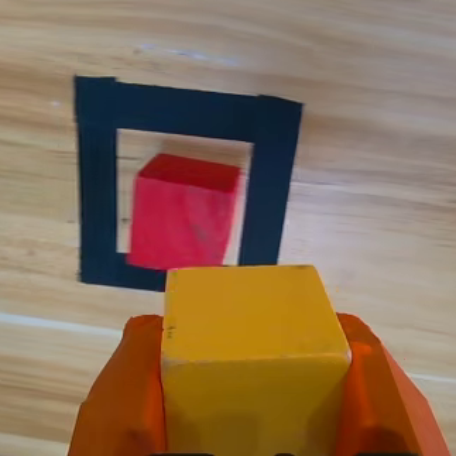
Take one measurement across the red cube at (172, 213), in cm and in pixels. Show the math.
True span: about 4.2 cm
Opposite edges: (131, 207), (233, 224)
Span in the image = sqrt((233 - 131)^2 + (224 - 207)^2) = 103 px
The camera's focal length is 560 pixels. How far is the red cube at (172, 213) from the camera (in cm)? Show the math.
Depth = focal length * true span / span in the image = 560 * 4.2 / 103 = 22.8 cm
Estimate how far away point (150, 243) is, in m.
0.234
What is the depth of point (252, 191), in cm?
26.0
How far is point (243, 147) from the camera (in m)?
0.251
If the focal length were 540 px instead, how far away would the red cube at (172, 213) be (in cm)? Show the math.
Depth = focal length * true span / span in the image = 540 * 4.2 / 103 = 22.0 cm
